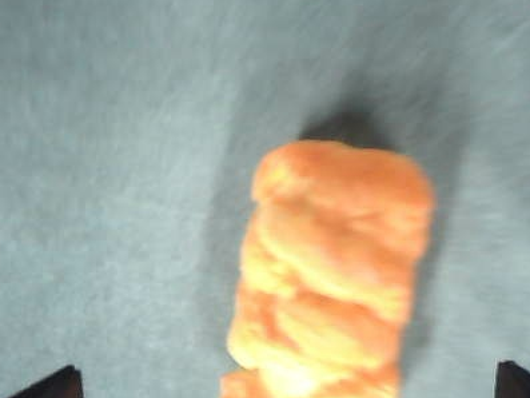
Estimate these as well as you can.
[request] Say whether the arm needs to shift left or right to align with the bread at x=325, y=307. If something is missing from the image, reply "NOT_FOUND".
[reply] right
